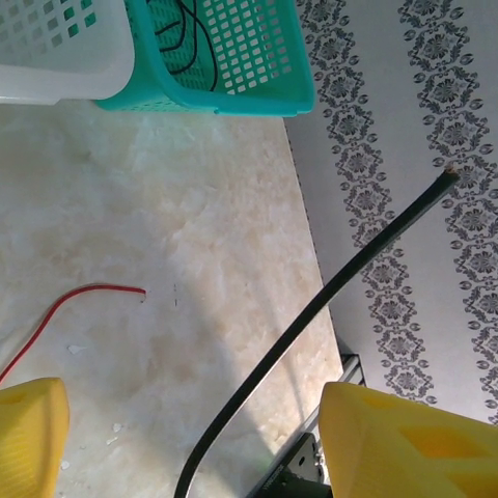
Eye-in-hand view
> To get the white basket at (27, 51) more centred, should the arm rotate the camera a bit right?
No
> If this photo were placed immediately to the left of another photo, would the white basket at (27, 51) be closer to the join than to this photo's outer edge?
No
